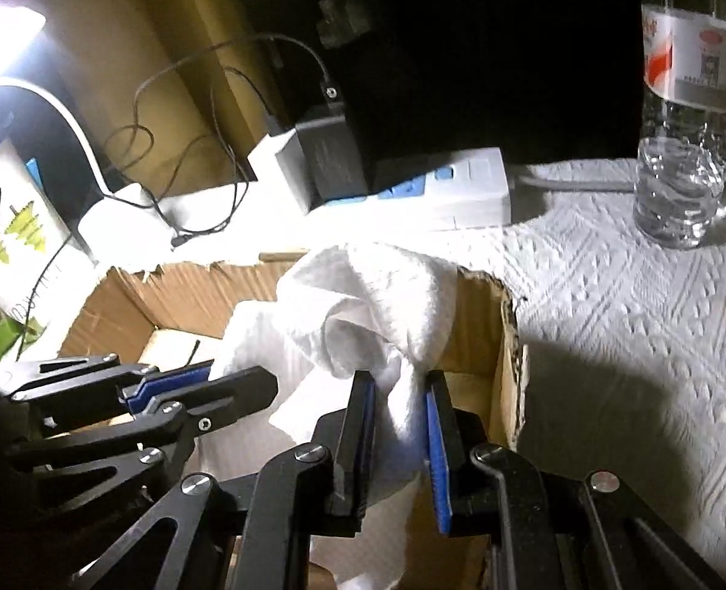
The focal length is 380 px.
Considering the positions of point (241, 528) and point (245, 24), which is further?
point (245, 24)

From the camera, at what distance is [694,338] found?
14.5 cm

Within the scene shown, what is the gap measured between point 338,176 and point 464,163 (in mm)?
97

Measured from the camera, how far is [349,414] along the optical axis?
0.10m

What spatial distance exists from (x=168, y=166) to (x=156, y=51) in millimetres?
163

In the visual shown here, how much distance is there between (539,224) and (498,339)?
0.13 metres

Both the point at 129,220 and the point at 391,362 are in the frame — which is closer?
the point at 391,362

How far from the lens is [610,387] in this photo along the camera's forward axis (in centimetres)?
15.2

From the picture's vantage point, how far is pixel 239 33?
1.207 ft

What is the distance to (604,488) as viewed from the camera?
2.28 inches

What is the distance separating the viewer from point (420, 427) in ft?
0.36

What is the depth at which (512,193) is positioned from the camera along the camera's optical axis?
0.877ft

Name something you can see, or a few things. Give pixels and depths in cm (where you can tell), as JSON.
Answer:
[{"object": "water bottle", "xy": [686, 86]}, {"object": "cardboard box", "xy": [482, 323], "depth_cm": 14.9}, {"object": "white textured cover", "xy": [646, 323], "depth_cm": 16.4}]

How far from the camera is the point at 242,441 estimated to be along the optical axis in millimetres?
146

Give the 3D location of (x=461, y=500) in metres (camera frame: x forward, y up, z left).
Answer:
(0.068, -0.043, -0.020)

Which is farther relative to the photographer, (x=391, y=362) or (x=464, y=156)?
(x=464, y=156)

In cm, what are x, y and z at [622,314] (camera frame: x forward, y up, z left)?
(17.3, -1.2, -14.5)

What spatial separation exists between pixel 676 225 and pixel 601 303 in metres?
0.08
